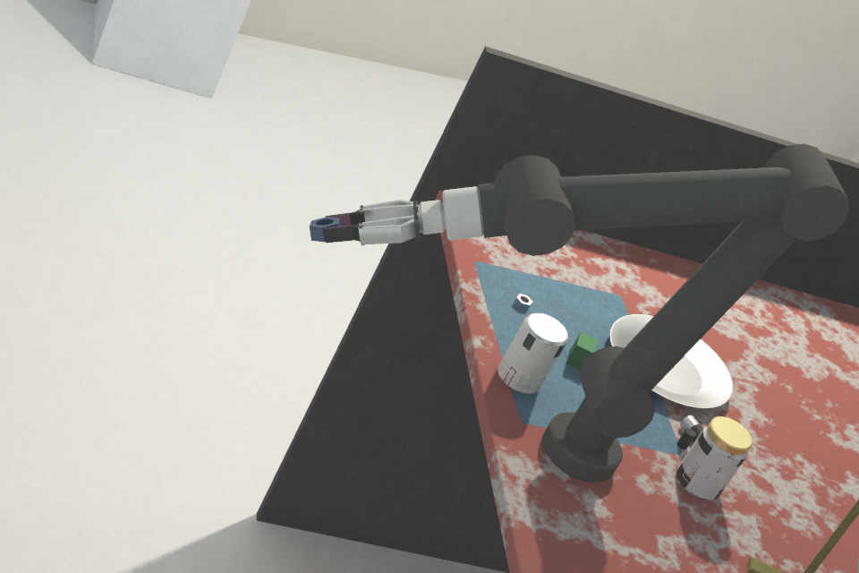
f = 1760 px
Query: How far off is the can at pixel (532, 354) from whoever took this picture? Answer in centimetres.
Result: 269 cm.
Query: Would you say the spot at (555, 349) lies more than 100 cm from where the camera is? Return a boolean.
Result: True
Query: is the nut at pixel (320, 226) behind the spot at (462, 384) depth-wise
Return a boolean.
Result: False
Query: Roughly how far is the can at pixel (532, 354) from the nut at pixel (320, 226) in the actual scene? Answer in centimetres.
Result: 51 cm.
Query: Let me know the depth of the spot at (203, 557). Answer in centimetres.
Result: 353 cm.
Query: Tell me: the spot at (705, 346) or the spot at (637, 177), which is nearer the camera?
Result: The spot at (637, 177).
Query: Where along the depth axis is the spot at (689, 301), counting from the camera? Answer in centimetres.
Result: 248 cm.
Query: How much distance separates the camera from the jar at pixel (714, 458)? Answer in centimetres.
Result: 266 cm.
